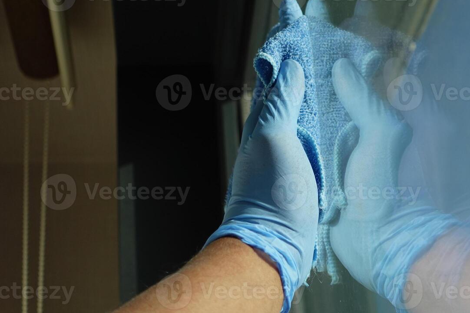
- the blue microfiber cloth distance from viewpoint (m): 0.494
